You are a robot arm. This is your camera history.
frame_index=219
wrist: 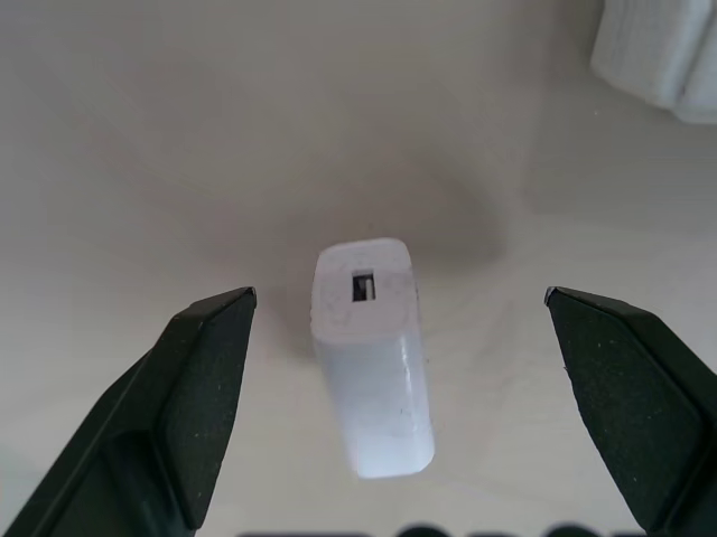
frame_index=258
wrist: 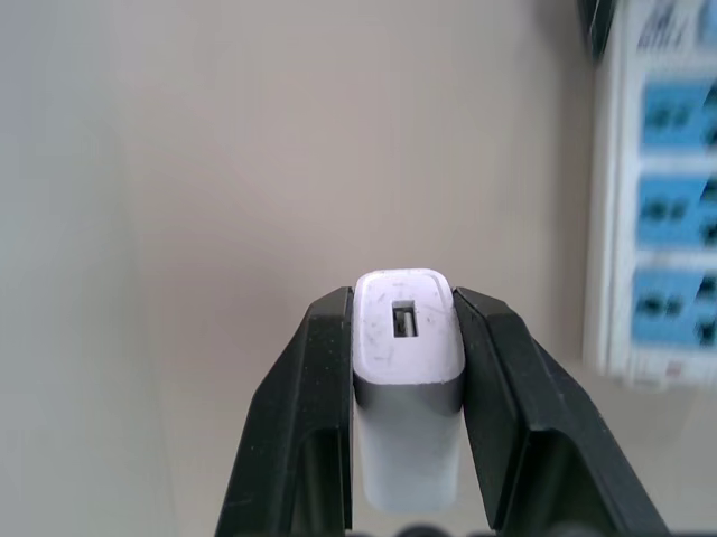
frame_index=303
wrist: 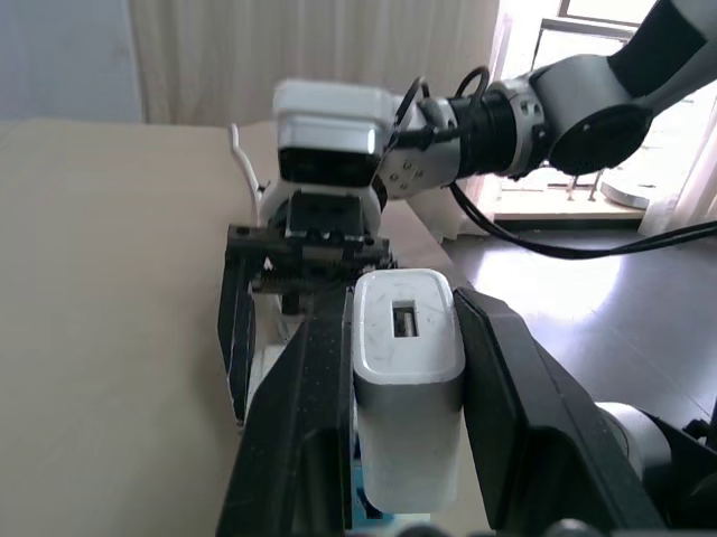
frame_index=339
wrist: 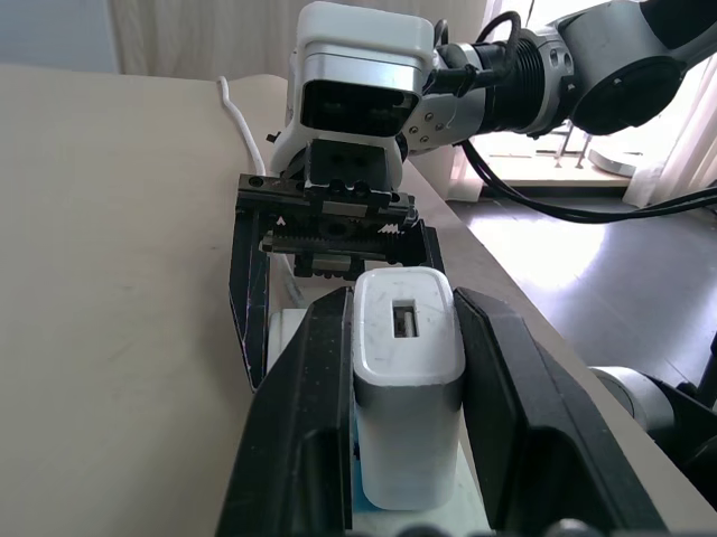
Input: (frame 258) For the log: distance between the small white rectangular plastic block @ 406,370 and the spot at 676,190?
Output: 6.1 inches
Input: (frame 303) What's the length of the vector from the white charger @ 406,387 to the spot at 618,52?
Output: 12.2 inches
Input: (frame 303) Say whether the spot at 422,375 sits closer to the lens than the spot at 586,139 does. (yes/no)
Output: Yes
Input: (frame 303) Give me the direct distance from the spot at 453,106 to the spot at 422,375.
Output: 9.6 inches
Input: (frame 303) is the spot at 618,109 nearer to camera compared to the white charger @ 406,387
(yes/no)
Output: No
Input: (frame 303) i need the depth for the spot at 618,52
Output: 11.2 inches
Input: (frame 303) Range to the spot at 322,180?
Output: 7.7 inches
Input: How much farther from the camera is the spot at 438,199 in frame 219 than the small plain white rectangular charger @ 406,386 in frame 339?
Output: 1.0 inches
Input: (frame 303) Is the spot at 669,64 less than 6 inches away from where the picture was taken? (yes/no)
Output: No
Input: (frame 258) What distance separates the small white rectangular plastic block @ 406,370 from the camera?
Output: 3.2 inches
